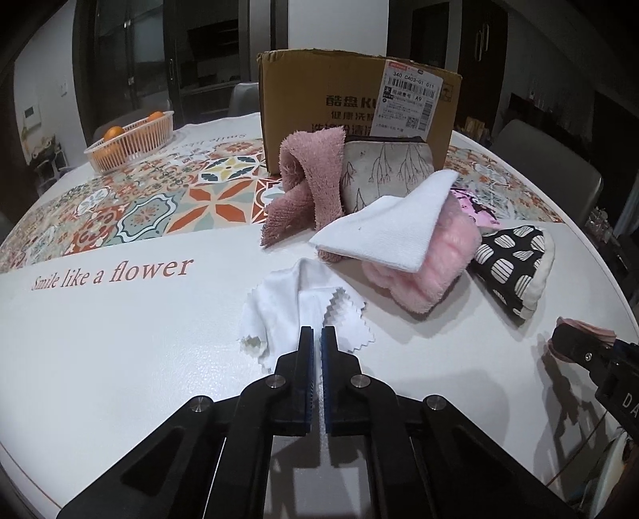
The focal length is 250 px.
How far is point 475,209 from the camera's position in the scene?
19.1cm

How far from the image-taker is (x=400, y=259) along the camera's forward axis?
0.374ft

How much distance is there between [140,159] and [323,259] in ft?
1.657

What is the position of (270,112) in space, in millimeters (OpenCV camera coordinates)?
(-48, -166, 215)

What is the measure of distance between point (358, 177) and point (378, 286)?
8.4cm

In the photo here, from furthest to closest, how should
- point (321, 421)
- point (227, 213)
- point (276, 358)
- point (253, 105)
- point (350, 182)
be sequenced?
point (253, 105), point (227, 213), point (350, 182), point (276, 358), point (321, 421)

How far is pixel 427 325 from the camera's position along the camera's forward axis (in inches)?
5.63

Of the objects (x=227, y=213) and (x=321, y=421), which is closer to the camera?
(x=321, y=421)

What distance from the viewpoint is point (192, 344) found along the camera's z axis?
0.131 meters

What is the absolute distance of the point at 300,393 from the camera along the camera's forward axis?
0.075 metres

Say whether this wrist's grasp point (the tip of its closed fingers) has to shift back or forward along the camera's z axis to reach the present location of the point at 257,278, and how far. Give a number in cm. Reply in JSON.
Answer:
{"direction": "forward", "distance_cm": 3.8}

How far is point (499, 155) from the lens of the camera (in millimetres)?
481

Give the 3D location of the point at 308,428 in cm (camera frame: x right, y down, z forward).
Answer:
(-0.2, 4.9, 6.5)

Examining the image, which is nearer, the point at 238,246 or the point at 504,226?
the point at 238,246

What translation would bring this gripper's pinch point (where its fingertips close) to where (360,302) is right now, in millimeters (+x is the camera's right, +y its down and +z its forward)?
(28, -15, 22)

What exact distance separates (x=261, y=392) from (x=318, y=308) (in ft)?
0.240

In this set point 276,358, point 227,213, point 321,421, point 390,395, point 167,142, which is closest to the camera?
point 390,395

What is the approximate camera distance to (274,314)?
0.454 feet

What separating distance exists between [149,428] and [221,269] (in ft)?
0.402

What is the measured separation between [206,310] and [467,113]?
297.2 cm

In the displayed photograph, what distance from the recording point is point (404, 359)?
0.128 meters

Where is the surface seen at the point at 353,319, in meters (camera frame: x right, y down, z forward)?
(0.022, 0.029, 0.144)

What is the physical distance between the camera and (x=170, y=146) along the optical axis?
1.421 feet

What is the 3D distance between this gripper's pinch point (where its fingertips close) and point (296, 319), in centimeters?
1.5

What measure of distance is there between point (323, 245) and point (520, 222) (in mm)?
286

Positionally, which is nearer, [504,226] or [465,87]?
[504,226]

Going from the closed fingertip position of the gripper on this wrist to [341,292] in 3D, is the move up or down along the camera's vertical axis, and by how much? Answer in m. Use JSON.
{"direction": "up", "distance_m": 0.022}
